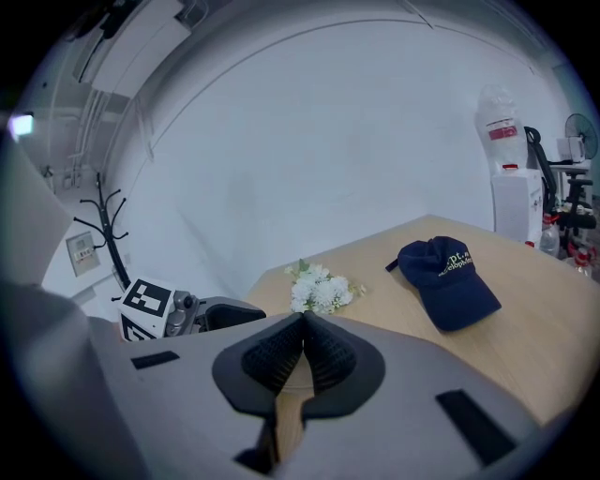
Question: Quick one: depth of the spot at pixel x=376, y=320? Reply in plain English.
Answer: Close to 10.3 inches.

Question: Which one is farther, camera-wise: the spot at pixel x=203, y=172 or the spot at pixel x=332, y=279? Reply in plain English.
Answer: The spot at pixel x=203, y=172 is further.

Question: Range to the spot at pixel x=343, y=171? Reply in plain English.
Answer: 27.0 inches.

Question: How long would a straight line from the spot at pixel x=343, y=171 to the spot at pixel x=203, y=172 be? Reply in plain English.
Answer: 35.6 inches or so.

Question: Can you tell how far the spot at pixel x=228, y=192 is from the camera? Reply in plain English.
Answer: The spot at pixel x=228, y=192 sits about 32.7 inches away.

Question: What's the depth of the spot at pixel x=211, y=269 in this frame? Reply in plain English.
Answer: The camera is 41.1 inches from the spot at pixel x=211, y=269.

